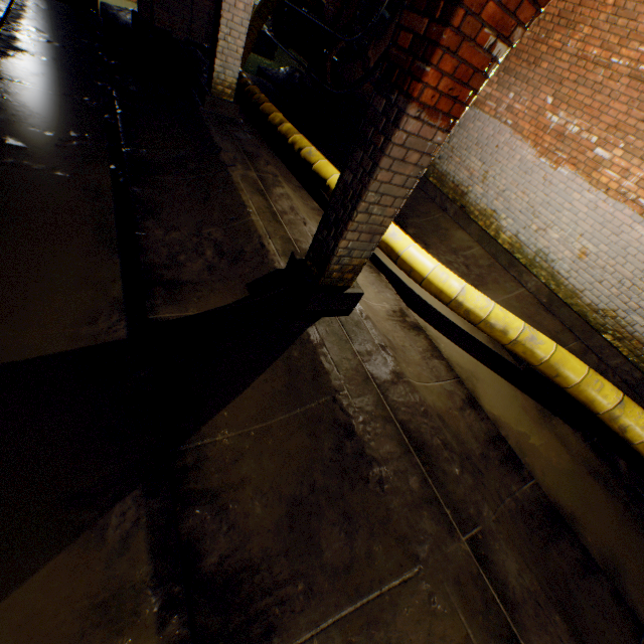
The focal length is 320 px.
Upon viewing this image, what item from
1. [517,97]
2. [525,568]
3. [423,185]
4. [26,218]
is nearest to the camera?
[525,568]

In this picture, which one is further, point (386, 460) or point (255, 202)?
point (255, 202)

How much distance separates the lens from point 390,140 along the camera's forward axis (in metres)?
2.28

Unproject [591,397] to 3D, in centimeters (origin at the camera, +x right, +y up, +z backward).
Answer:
(346, -98, -414)

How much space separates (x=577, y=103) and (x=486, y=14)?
517 centimetres

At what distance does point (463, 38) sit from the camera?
6.19 feet

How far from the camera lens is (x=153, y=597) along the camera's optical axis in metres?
1.80

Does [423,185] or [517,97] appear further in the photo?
[423,185]

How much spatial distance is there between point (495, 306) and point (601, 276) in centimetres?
240

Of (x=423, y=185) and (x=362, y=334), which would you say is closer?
(x=362, y=334)

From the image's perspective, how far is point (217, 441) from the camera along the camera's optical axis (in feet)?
7.76

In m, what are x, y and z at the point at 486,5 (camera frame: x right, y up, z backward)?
(0.91, 1.75, -1.78)

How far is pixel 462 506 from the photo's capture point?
2.40 m

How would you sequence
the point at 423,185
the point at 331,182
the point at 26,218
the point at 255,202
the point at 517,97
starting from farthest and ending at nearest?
the point at 423,185, the point at 517,97, the point at 331,182, the point at 255,202, the point at 26,218

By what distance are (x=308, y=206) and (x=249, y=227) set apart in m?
1.89

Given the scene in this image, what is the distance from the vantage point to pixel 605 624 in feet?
8.38

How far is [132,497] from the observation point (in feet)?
6.78

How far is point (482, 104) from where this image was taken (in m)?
6.70

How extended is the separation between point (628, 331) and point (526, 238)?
88.7 inches

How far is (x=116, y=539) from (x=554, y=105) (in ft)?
26.9

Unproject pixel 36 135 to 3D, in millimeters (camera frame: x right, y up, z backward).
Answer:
(-3741, 2448, -4223)

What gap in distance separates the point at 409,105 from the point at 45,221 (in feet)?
11.9

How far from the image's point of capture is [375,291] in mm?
4574
